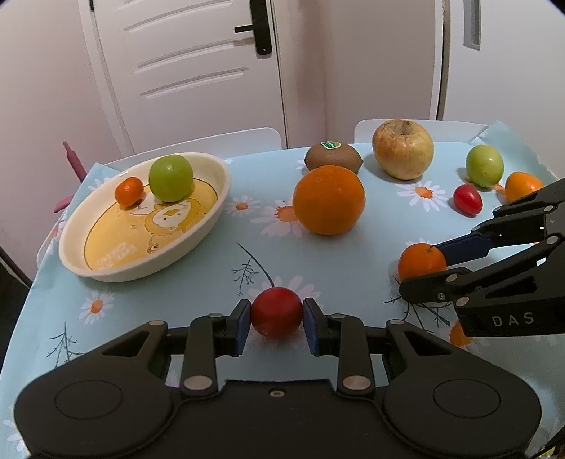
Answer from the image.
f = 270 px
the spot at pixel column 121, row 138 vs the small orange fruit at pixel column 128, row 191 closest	The small orange fruit at pixel column 128, row 191
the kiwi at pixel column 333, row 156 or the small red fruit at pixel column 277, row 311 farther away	The kiwi
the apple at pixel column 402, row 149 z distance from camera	25.4 cm
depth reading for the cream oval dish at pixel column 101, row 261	22.0 cm
